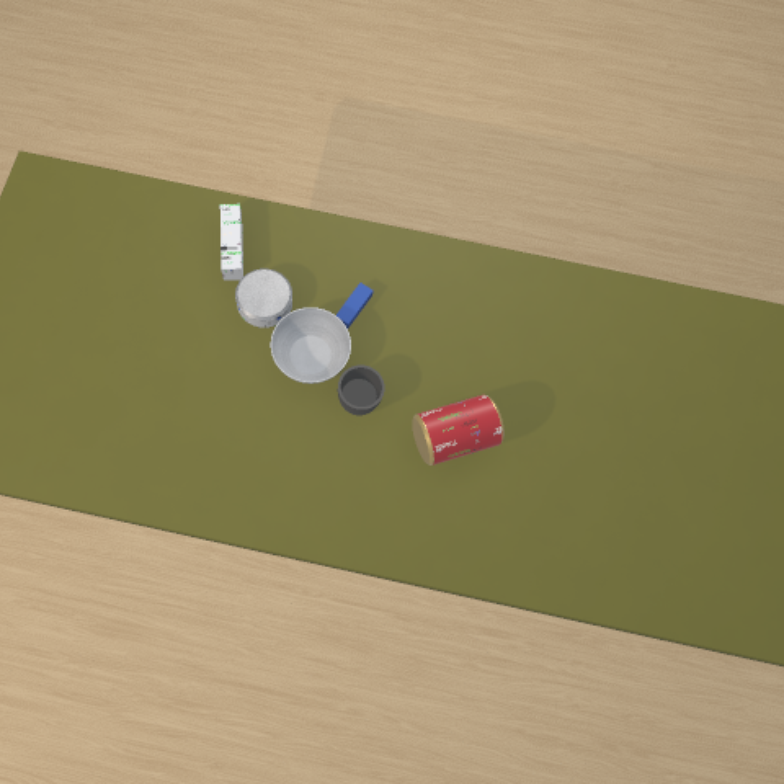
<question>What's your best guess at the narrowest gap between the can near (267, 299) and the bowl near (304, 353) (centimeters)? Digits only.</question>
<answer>1.2</answer>
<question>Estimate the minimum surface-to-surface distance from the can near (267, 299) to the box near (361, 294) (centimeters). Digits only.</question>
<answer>6.8</answer>
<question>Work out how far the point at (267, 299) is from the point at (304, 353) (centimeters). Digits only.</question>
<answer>9.7</answer>
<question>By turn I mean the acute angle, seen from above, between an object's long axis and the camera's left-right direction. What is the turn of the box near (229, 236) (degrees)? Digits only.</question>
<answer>85</answer>
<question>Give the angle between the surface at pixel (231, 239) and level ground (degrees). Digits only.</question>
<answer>1</answer>
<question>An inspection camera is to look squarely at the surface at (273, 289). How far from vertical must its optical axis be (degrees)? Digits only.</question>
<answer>0</answer>
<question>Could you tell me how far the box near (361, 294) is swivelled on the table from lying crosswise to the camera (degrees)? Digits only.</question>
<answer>57</answer>
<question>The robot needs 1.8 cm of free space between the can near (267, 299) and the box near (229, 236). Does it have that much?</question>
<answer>No.</answer>
